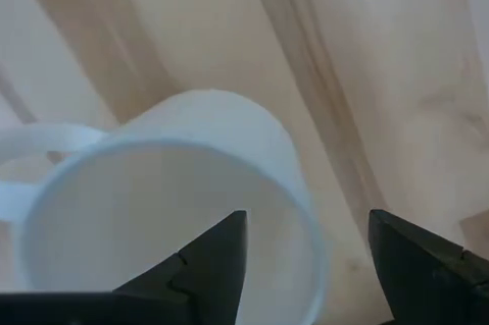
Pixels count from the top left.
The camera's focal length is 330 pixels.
the white mug offset left or right of the gripper	5.2 centimetres to the left
TCP advance needed to reach the white mug	6.7 centimetres
